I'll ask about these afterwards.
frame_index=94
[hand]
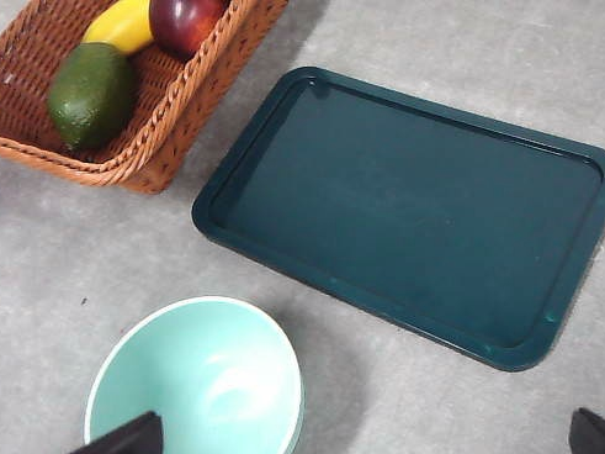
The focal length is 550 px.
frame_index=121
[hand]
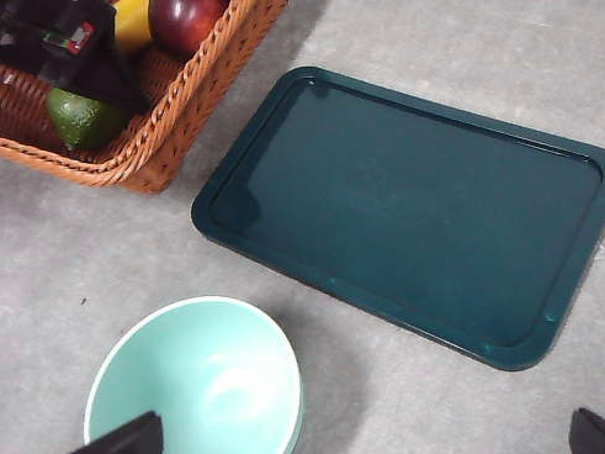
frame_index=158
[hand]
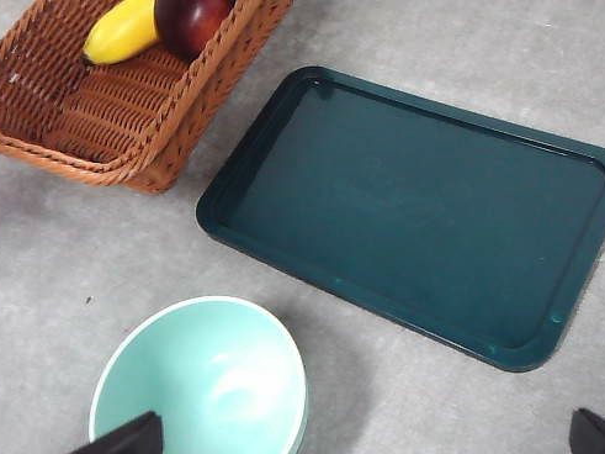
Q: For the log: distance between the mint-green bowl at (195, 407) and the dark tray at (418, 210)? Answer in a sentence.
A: The dark tray at (418, 210) lies at a distance from the mint-green bowl at (195, 407) of about 192 millimetres.
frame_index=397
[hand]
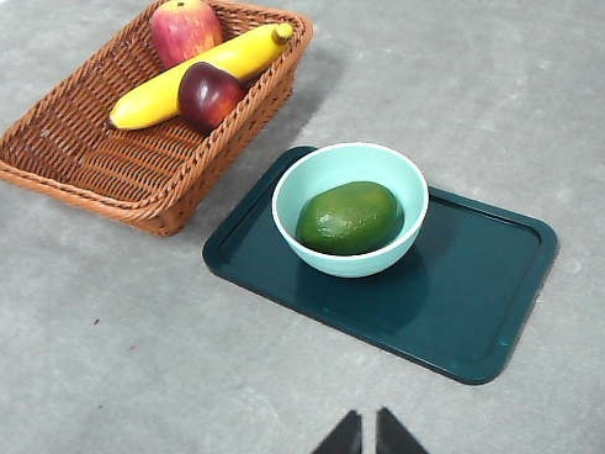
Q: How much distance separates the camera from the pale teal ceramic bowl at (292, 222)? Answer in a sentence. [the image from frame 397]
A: The distance between the lens and the pale teal ceramic bowl at (292, 222) is 430 millimetres.
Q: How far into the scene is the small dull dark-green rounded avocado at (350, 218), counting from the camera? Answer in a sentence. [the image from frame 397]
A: The distance between the camera and the small dull dark-green rounded avocado at (350, 218) comes out to 422 millimetres.
